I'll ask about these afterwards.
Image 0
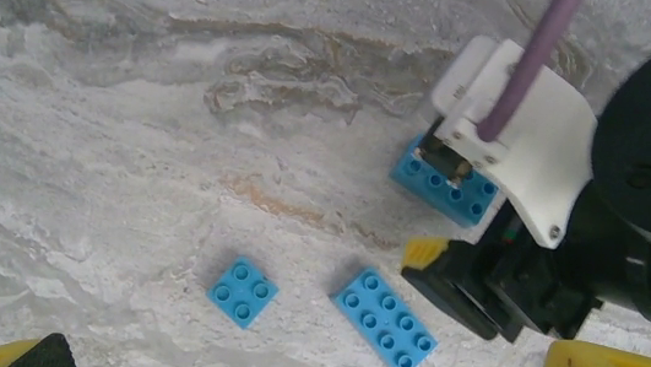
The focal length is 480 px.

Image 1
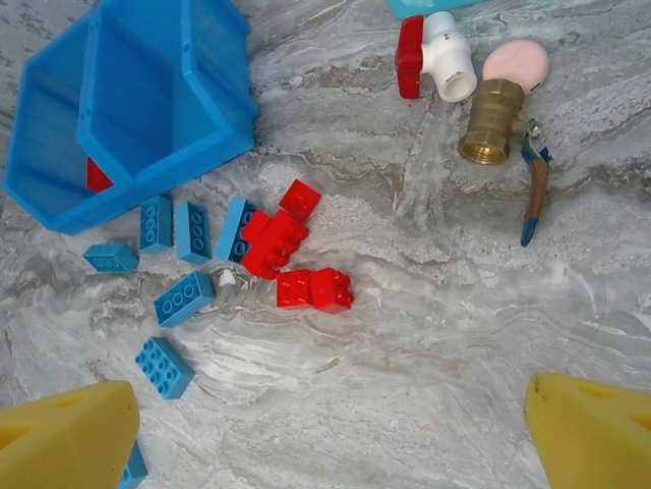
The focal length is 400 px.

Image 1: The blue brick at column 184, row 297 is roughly 3.7 cm across.
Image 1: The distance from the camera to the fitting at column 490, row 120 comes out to 29.6 cm.
